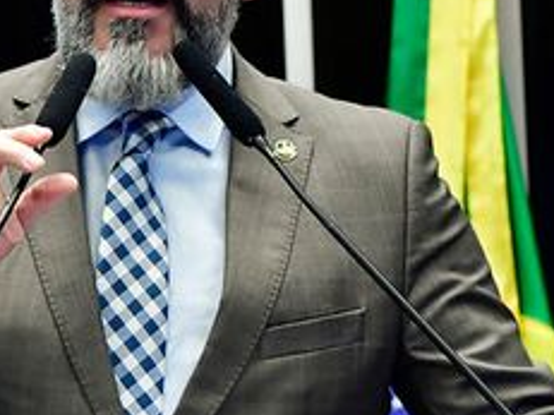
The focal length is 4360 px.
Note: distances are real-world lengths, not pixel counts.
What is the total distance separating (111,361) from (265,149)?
1.96 ft

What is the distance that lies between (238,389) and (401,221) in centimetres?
38

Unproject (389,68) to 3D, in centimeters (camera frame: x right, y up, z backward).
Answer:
(19, 24, -743)

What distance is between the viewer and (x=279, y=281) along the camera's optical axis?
456 centimetres

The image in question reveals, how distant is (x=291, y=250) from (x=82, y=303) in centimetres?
27

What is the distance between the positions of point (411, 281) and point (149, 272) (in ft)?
1.06

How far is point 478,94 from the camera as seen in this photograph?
23.4ft

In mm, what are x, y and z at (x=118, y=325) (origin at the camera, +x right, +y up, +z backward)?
(-163, -121, -4489)

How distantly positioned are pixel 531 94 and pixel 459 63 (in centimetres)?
45

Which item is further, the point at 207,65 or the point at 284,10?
the point at 284,10

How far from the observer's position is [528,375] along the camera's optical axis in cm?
456

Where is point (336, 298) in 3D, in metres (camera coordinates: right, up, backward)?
(0.06, -0.10, -4.60)

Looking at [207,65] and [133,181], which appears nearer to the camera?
[207,65]

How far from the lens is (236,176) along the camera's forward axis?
4.70 m

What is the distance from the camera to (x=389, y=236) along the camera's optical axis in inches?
186

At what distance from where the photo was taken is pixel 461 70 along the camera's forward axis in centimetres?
713

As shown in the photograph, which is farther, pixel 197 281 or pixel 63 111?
pixel 197 281

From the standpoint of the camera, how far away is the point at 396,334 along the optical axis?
4.66 m

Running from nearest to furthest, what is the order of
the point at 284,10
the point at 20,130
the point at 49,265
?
the point at 20,130 < the point at 49,265 < the point at 284,10

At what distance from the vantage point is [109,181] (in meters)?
4.65

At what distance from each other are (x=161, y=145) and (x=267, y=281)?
26cm

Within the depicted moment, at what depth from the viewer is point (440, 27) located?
23.7 feet

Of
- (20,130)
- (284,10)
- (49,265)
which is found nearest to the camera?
(20,130)
